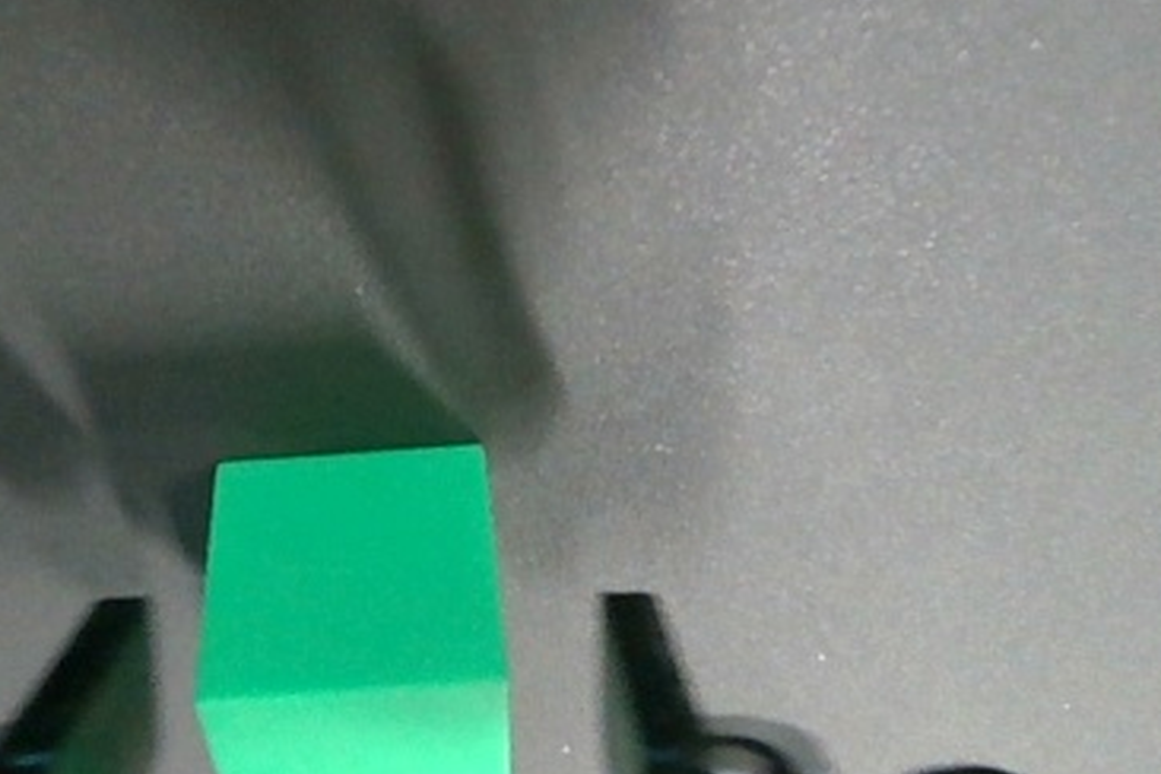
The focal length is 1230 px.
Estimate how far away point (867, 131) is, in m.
0.13
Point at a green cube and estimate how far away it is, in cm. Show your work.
Pixel: (353, 693)
Endpoints: (200, 656), (501, 635)
Size in the image = √((501 − 200)² + (656 − 635)²) = 302 px
Real size ≈ 3.4 cm
Depth = focal length × real size / size in the image = 1230 × 3.4 / 302 = 13.8 cm
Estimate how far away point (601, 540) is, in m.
0.17
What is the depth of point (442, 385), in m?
0.15
